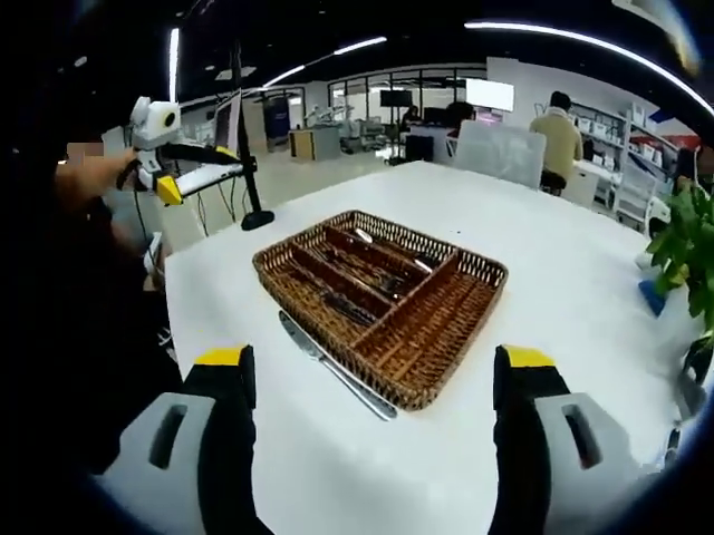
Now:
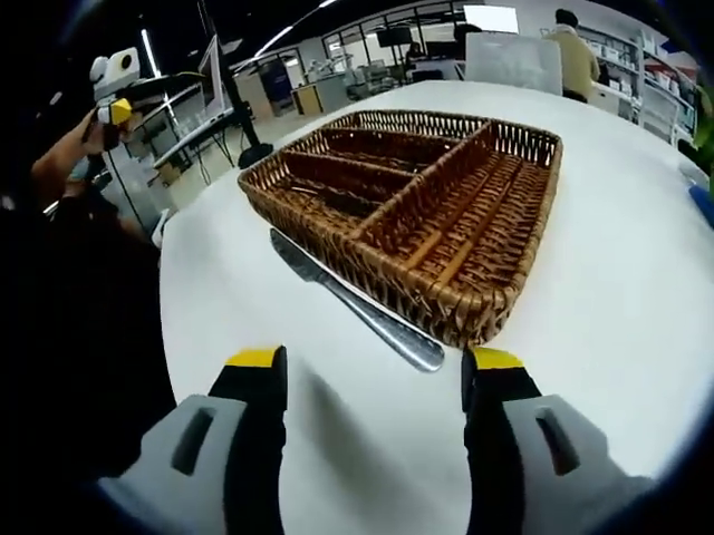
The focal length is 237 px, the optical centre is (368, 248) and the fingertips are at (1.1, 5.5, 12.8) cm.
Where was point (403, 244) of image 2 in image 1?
[378, 345]
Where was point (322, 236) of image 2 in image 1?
[328, 338]
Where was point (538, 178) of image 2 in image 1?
[484, 298]
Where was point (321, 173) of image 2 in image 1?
[322, 273]
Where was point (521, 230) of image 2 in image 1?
[457, 342]
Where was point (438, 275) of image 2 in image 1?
[398, 370]
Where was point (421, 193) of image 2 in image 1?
[394, 316]
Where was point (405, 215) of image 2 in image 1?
[382, 330]
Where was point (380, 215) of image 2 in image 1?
[367, 335]
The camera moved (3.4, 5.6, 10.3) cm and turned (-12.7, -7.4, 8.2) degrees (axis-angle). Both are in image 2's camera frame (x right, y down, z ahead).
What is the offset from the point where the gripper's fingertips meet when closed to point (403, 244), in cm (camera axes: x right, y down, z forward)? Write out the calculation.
In image 1: (378, 345)
Lens distortion: too large to triangulate
Estimated depth ≈ 18.5 cm
Right of the camera = (x - centre x) × depth / focal length = (403 - 368) × 18.5 / 237 = 2.7 cm
Down from the camera = (y - centre y) × depth / focal length = (244 - 248) × 18.5 / 237 = -0.3 cm
From the fingertips = (right, down, depth) - fingertips = (2.7, -0.3, 18.5) - (1.1, 5.5, 12.8) = (1.6, -5.8, 5.7) cm
Would closing now pinch that exact spot? no
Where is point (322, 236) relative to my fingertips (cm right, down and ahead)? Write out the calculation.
In image 1: (328, 338)
Lens distortion: small
Without the rotation = (328, 338) rotated by (12.7, 7.4, -8.2) degrees = (369, 283)
Shift in x = 369 - 322 = 47 px
Pixels from centre = 369 - 368 = 1 px
Depth = (focal length × move right - pixels from centre × move ahead) / shift = (237 × 3.4 - 1 × 10.3) / 47 = (805.8 - 10.3) / 47 = 795.5 / 47 = 16.9 cm
Right of the camera = (x - centre x) × depth / focal length = (322 - 368) × 16.9 / 237 = -3.3 cm
Down from the camera = (y - centre y) × depth / focal length = (236 - 248) × 16.9 / 237 = -0.9 cm
From the fingertips = (right, down, depth) - fingertips = (-3.3, -0.9, 16.9) - (1.1, 5.5, 12.8) = (-4.4, -6.4, 4.1) cm
Would closing now pinch that exact spot? no
